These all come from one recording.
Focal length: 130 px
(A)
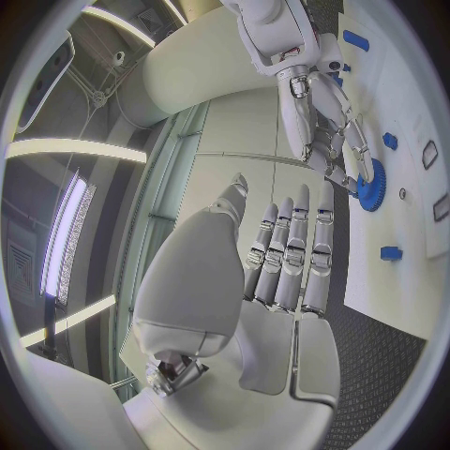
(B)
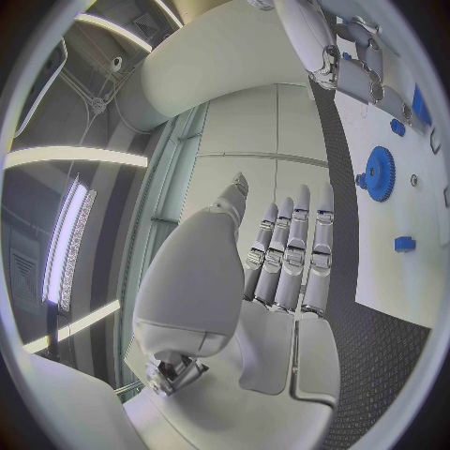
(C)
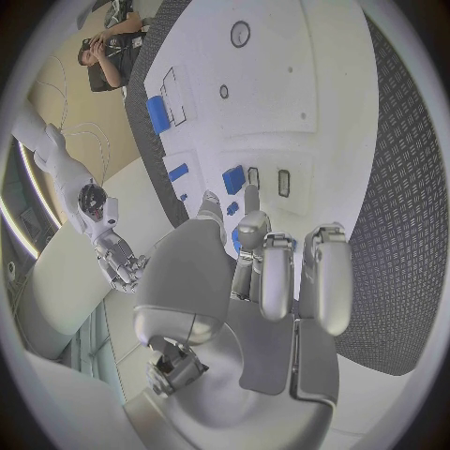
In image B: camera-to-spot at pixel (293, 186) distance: 0.9 m.
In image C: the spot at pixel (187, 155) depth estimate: 0.2 m.
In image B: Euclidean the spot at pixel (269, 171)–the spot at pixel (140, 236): 1.9 m.
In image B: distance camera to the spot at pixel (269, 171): 1.0 m.
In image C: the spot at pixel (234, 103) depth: 0.1 m.
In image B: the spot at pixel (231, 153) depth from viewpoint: 1.2 m.
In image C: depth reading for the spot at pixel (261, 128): 0.1 m.
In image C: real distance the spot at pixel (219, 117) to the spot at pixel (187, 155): 0.1 m.
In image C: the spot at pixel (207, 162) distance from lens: 0.2 m.
